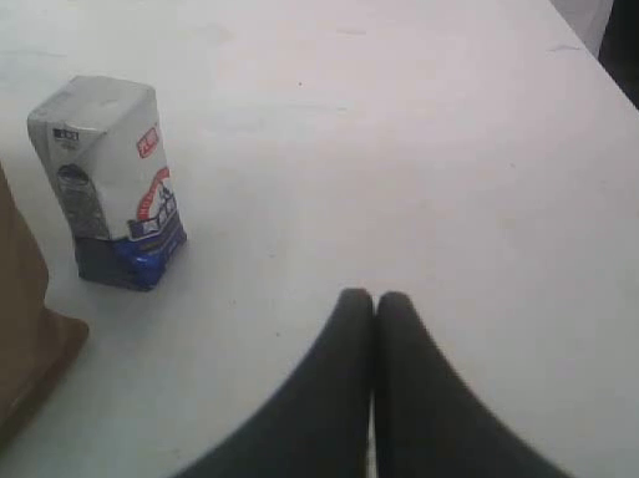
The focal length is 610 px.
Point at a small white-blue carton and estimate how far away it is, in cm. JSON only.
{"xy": [111, 181], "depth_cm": 29.5}
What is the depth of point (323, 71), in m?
0.554
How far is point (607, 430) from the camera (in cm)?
27.5
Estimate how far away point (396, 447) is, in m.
0.071
